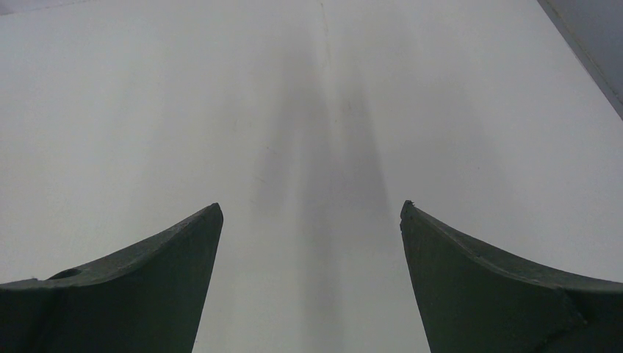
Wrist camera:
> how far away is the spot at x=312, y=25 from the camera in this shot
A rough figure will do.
36 cm
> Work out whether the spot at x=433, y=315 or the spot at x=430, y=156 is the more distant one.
The spot at x=430, y=156
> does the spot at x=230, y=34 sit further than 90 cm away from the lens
No
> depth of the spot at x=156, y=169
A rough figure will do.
28 cm
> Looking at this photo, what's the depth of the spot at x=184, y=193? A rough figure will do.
27 cm
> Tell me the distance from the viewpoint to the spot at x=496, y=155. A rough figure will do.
26 cm
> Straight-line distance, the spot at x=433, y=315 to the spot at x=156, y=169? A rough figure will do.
26 cm
